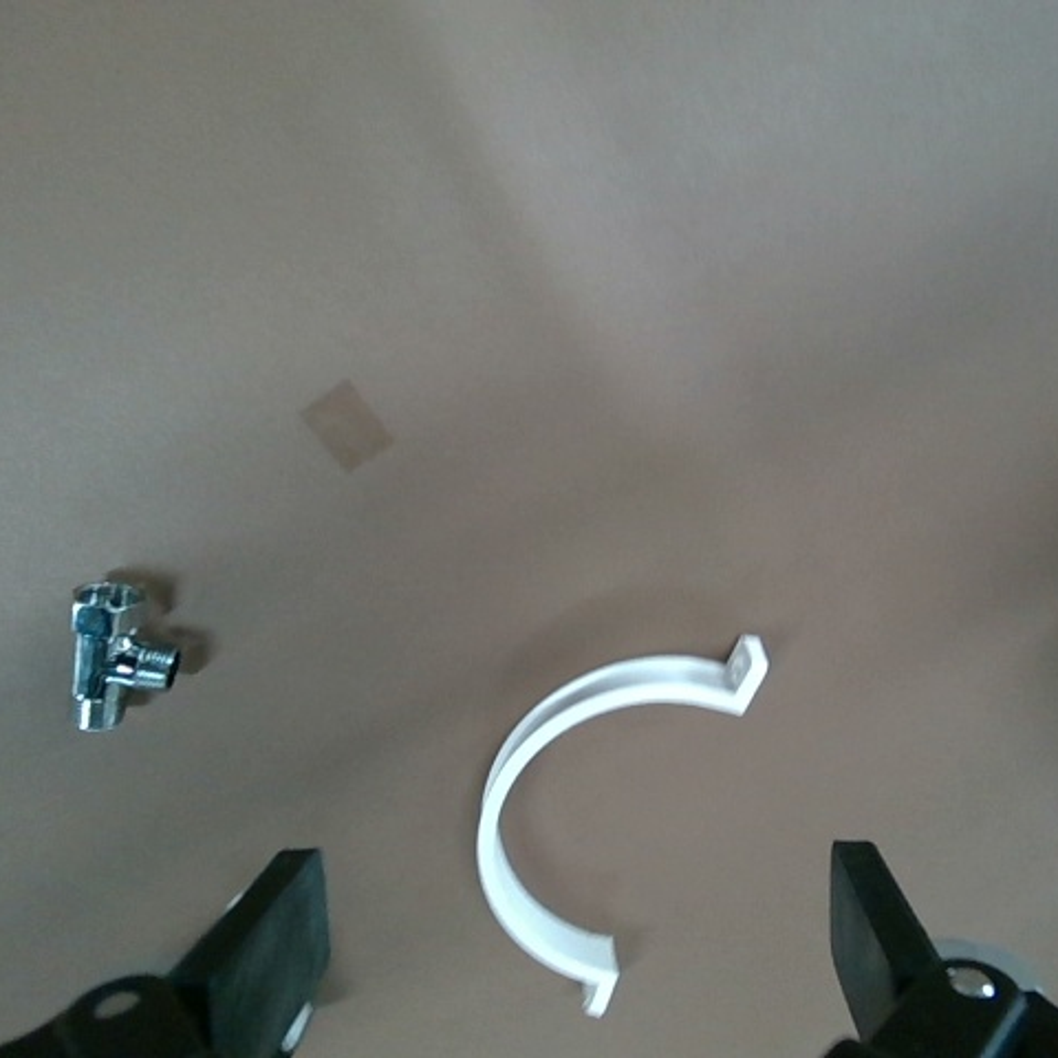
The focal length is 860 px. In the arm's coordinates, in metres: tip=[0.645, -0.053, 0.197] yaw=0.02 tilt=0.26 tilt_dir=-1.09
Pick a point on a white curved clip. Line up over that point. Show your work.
White curved clip: pixel (497, 803)
Going straight down, the gripper lands at: (554, 538)
Gap right in the picture ≈ -0.031 m
Gap up in the picture ≈ -0.113 m
Picture right, in the arm's axes = (cos(yaw), sin(yaw)) = (cos(0.02), sin(0.02)) = (1.000, 0.020)
Picture up, in the arm's axes = (-sin(yaw), cos(yaw)) = (-0.020, 1.000)
Move = gap right · picture right + gap up · picture up = -0.031 · (1.000, 0.020) + (-0.113) · (-0.020, 1.000) = (-0.029, -0.114) m
New position = tip + move = (0.645, -0.053) + (-0.029, -0.114) = (0.616, -0.167) m
Distance to move = √((-0.029)² + (-0.114)²) = 0.118 m
Already lined up (within 0.02 m)? 0.118 ≥ 0.02, so no
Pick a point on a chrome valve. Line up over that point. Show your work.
Chrome valve: pixel (113, 655)
Going straight down, the gripper lands at: (554, 538)
Gap right in the picture ≈ -0.174 m
Gap up in the picture ≈ -0.032 m
Picture right, in the arm's axes = (cos(yaw), sin(yaw)) = (cos(0.02), sin(0.02)) = (1.000, 0.020)
Picture up, in the arm's axes = (-sin(yaw), cos(yaw)) = (-0.020, 1.000)
Move = gap right · picture right + gap up · picture up = -0.174 · (1.000, 0.020) + (-0.032) · (-0.020, 1.000) = (-0.173, -0.035) m
New position = tip + move = (0.645, -0.053) + (-0.173, -0.035) = (0.472, -0.088) m
Distance to move = √((-0.173)² + (-0.035)²) = 0.177 m
Already lined up (within 0.02 m)? 0.177 ≥ 0.02, so no
